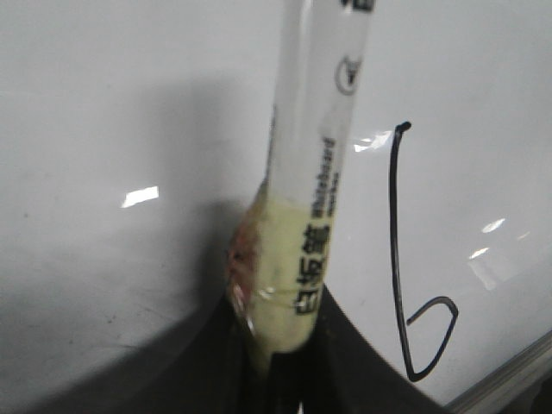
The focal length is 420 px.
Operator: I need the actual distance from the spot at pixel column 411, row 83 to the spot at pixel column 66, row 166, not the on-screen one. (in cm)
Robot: 11.5 cm
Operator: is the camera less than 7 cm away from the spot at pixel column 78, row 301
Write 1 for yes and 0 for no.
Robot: 0
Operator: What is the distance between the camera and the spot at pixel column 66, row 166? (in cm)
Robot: 9.3 cm
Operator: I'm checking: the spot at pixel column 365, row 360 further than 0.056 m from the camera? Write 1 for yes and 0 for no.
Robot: 1
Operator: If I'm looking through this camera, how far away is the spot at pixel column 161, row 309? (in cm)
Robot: 11.7 cm
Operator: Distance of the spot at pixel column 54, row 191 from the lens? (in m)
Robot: 0.093 m
